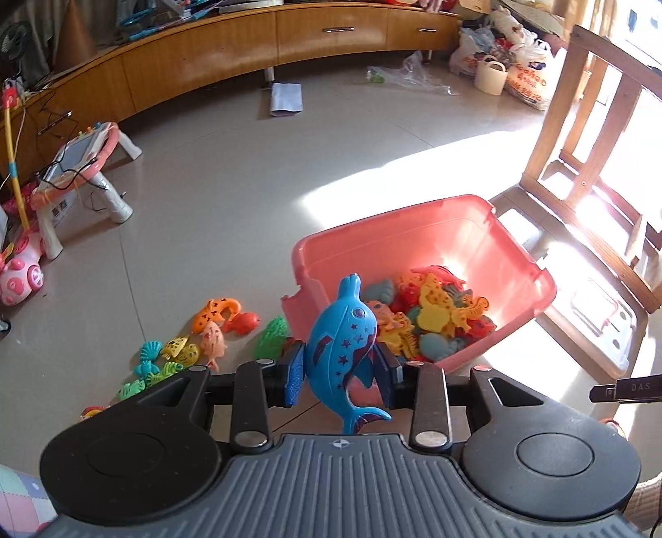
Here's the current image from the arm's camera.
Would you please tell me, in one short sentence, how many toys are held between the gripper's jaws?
There is one toy held between the gripper's jaws.
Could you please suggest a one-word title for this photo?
Playtime
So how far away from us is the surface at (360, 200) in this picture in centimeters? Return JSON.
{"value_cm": 62.1}
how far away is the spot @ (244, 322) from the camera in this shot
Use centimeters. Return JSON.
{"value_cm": 43.5}
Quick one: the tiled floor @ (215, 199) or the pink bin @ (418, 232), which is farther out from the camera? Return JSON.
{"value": "tiled floor"}
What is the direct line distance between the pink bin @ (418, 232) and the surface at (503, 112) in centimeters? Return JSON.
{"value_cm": 104.8}
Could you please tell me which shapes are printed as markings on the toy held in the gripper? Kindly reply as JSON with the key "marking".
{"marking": "stars"}
